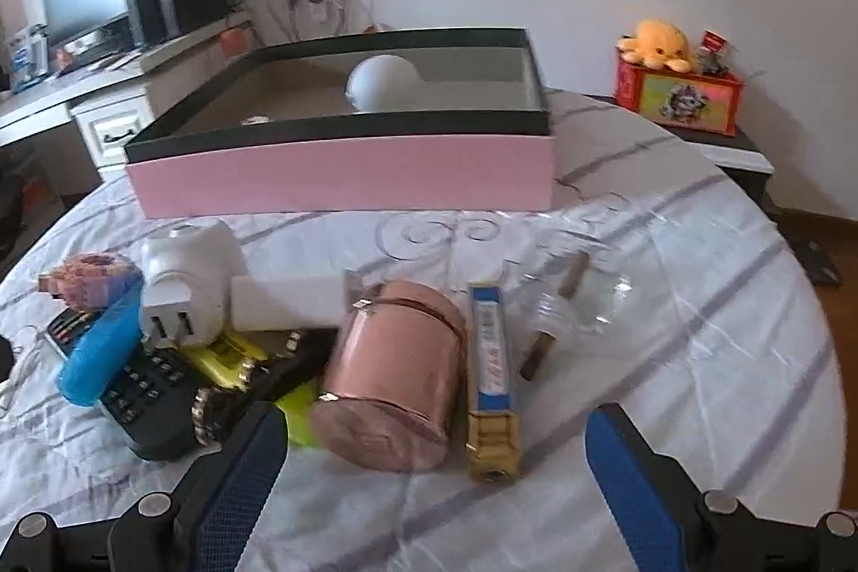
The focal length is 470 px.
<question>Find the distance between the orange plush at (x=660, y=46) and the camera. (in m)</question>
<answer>0.937 metres</answer>
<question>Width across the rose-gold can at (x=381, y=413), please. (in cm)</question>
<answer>4.1 centimetres</answer>
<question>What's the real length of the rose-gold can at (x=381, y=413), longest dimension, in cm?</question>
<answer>6.4 centimetres</answer>
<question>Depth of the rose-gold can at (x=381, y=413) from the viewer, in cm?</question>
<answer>13.2 centimetres</answer>
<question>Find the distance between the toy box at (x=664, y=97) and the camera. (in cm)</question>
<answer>101.1 centimetres</answer>
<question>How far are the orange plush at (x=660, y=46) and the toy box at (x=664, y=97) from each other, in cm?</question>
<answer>13.6 centimetres</answer>
